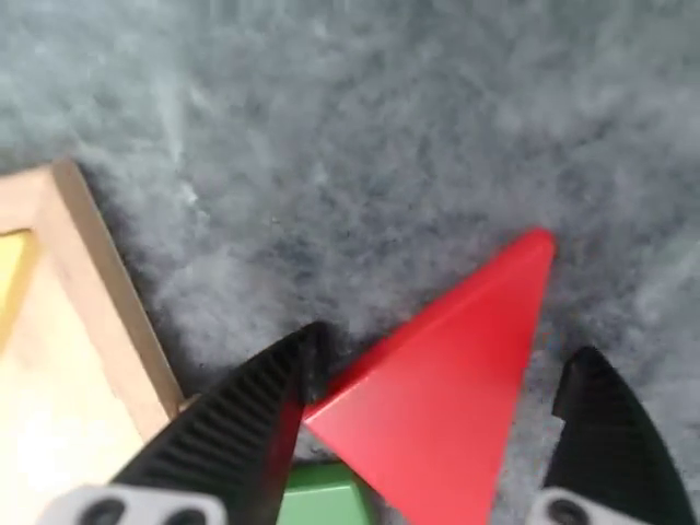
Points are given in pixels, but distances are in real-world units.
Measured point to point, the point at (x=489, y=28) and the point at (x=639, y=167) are 1.6 in apart.
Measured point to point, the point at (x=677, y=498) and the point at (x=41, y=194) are 4.9 in apart.
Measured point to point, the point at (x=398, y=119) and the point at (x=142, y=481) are 3.1 in apart.
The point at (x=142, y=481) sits 3.0 in from the camera.
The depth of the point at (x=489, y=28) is 3.5 in.
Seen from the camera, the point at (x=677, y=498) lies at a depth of 3.0 in.
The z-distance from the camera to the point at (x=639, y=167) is 3.9 in.
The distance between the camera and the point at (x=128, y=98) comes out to 3.9 in.
